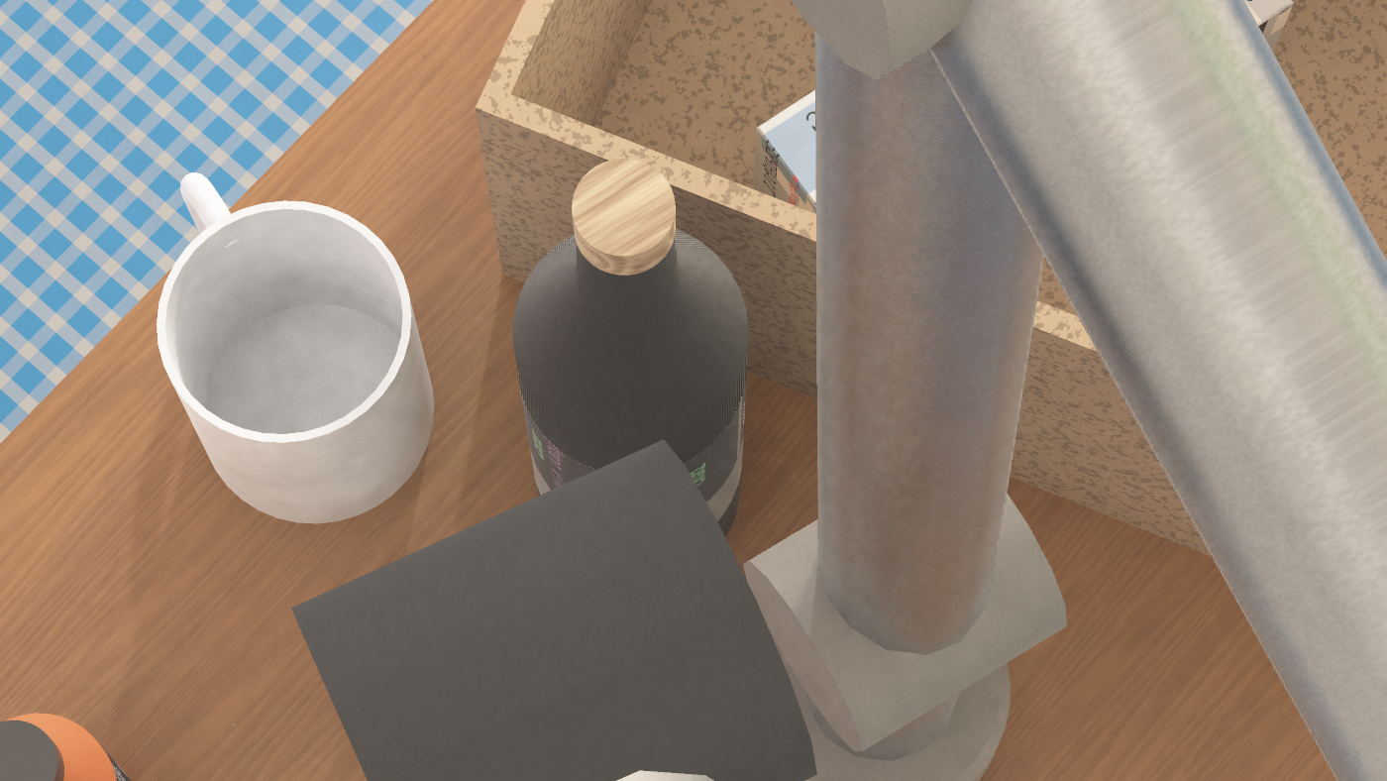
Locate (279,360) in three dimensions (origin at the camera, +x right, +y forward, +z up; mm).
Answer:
(-156, 1271, 11)

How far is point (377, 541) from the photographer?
125.4 centimetres

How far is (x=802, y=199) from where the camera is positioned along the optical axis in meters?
1.226

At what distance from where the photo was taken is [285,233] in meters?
1.201

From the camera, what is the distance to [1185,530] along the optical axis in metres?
1.236

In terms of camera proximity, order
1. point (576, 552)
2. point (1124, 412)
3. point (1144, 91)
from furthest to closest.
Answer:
point (1124, 412), point (576, 552), point (1144, 91)

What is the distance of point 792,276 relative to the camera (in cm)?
115.1

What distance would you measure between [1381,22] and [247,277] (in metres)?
0.451

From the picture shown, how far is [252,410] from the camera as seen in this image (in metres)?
1.265

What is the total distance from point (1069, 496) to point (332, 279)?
0.937ft

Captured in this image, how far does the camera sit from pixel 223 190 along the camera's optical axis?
222.4 cm

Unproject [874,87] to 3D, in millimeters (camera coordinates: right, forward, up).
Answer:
(36, 674, 61)

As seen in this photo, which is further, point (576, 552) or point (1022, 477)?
point (1022, 477)

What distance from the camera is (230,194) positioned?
2224 mm

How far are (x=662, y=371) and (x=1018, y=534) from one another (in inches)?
4.79

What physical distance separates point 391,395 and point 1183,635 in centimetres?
30.8

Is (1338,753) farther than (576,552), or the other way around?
(576,552)
